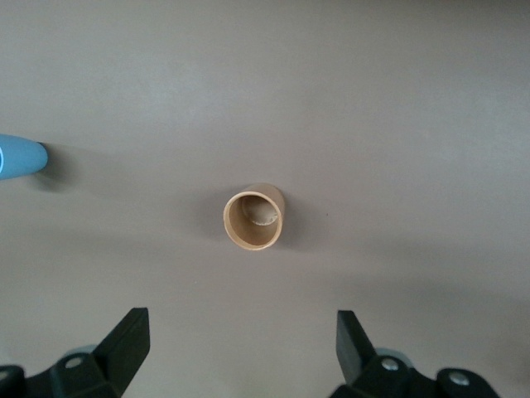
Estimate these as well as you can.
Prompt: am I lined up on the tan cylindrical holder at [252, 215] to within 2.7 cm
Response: Yes

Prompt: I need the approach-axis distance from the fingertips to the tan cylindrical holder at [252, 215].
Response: 38.4 cm

